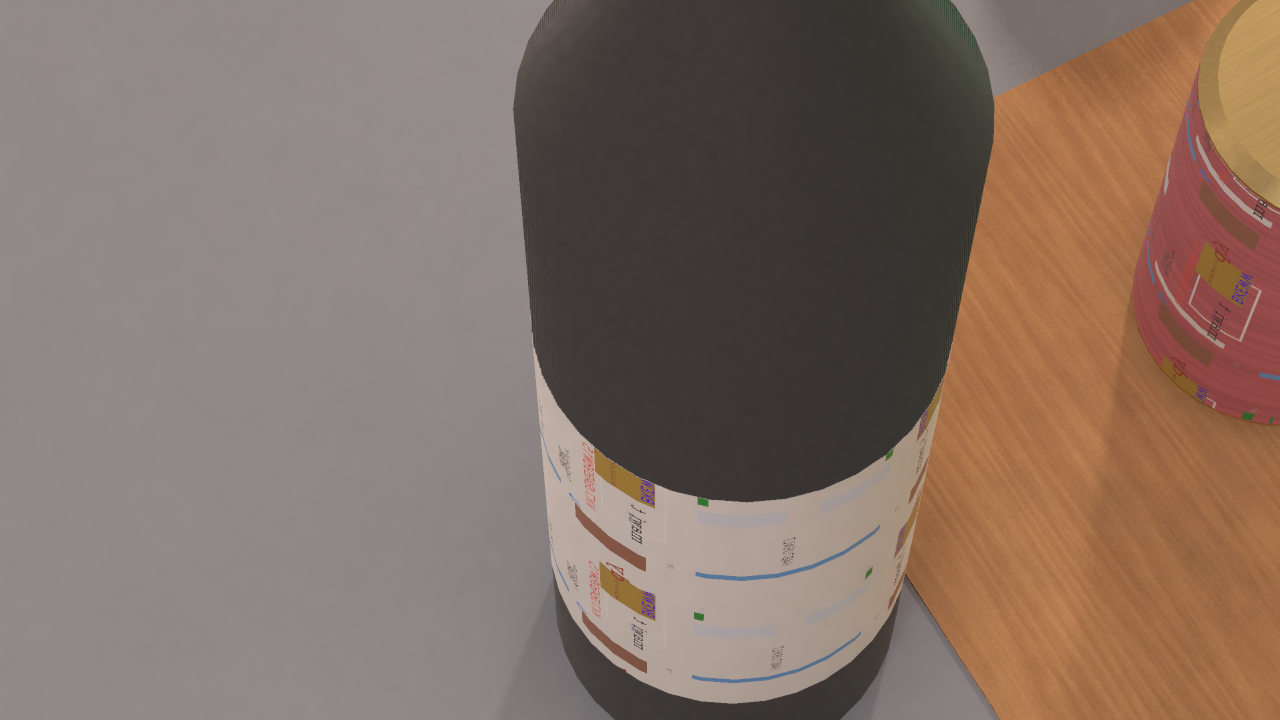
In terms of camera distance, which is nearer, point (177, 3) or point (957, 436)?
point (957, 436)

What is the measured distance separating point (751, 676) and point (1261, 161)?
16.9 centimetres

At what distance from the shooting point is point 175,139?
774 millimetres

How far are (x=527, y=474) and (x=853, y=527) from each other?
0.17m

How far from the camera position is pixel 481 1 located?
79.5 cm

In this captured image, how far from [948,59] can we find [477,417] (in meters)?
0.28

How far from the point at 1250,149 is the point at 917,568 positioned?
0.14 m

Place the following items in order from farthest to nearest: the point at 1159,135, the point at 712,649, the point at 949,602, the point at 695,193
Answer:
1. the point at 1159,135
2. the point at 949,602
3. the point at 712,649
4. the point at 695,193

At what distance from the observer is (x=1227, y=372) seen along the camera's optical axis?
27.87 inches

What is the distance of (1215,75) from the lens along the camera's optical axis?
2.133 feet

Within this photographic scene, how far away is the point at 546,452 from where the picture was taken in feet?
1.97

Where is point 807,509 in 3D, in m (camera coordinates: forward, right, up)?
(0.558, 0.034, -0.030)

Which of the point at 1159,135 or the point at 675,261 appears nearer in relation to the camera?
the point at 675,261

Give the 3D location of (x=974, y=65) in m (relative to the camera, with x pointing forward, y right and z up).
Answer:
(0.497, 0.061, 0.053)

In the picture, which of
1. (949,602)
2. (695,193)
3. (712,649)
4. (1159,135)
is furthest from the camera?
(1159,135)

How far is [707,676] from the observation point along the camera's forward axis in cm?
63.7

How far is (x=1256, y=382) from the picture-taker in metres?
0.71

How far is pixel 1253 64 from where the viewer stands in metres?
0.65

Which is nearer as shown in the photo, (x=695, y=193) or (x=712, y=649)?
(x=695, y=193)

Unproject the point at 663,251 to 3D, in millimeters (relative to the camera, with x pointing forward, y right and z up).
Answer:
(477, 4, 19)

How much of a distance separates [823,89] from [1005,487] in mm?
283

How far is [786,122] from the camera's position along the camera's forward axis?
459 millimetres

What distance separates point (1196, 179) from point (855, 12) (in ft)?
0.76
